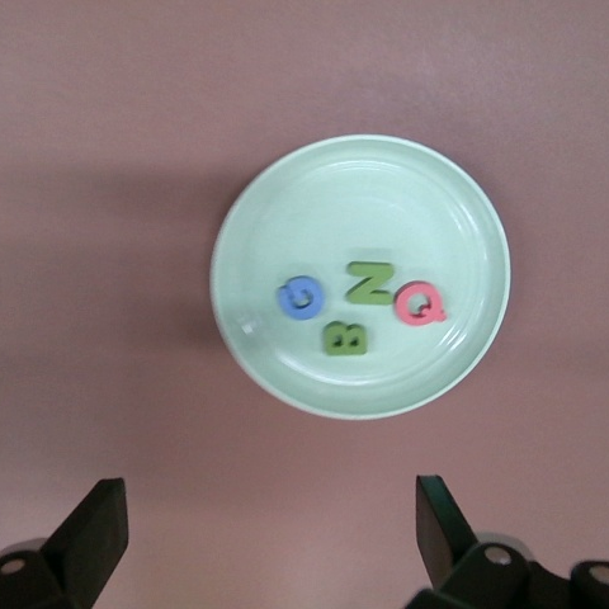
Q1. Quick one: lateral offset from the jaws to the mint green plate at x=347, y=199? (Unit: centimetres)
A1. Right: 4.2 cm.

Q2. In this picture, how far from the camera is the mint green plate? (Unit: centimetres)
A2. 33.0 cm.

